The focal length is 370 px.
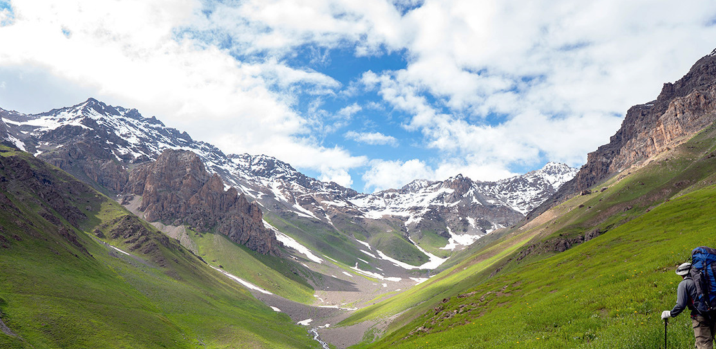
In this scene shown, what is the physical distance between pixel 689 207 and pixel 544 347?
78.2 m

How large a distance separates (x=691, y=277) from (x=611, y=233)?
74.4 meters

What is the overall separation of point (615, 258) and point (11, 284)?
106 m

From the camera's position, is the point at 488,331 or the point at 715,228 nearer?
the point at 488,331

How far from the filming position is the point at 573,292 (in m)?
31.1

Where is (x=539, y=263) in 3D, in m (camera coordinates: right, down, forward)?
(36.63, 18.08, 73.93)

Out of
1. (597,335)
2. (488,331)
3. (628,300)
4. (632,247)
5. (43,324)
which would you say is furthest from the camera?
(43,324)

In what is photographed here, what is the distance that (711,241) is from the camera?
102 feet

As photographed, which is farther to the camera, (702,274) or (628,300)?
(628,300)

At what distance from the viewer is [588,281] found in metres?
35.2

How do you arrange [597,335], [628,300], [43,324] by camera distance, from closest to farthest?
[597,335]
[628,300]
[43,324]

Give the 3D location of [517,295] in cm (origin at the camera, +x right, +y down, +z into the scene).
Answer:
(2005, 1526, 4611)

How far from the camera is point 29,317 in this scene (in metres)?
62.4

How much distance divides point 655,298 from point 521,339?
7.21 metres

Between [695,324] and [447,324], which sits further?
[447,324]

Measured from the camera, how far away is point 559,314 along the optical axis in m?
23.3

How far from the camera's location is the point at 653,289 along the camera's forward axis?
21375 mm

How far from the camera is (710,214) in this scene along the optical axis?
5709 cm

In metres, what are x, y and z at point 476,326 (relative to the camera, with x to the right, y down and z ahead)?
(10.11, 12.93, 31.11)

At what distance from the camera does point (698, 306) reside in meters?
10.6

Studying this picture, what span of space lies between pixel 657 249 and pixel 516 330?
30136mm

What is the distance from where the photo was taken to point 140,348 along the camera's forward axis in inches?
2724

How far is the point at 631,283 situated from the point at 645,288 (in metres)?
3.17
